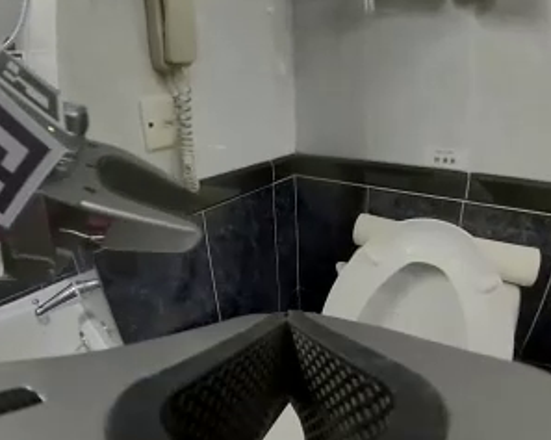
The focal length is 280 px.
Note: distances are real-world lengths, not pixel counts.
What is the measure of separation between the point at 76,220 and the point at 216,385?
0.150 metres

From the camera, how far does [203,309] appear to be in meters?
0.655

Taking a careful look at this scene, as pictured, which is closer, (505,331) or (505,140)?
(505,331)

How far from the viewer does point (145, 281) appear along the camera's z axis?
0.516m

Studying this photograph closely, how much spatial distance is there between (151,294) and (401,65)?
0.711m

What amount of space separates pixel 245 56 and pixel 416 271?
56.7cm

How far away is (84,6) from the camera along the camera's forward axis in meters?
0.298

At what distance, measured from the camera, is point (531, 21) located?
0.324 meters

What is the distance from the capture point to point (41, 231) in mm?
152

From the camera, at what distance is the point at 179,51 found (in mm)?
385

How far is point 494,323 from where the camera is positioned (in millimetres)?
368

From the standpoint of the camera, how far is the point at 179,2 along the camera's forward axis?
13.78 inches

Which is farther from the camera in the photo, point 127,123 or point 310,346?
point 127,123

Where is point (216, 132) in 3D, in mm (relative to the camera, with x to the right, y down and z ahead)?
(-127, -180, 561)

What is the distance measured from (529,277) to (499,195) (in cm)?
17.8

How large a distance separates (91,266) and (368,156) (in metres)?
0.632

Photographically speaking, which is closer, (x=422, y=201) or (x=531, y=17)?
(x=531, y=17)

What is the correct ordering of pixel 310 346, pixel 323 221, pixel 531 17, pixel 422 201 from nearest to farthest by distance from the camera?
pixel 310 346 → pixel 531 17 → pixel 422 201 → pixel 323 221

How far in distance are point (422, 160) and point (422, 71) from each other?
199 millimetres

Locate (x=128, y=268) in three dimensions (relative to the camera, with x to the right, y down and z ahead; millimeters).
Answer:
(-263, 93, 484)

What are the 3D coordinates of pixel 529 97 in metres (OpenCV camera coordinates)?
(0.494, -0.215, 0.387)

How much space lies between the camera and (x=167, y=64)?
396mm

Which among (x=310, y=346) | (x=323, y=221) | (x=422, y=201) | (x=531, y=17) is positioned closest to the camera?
(x=310, y=346)
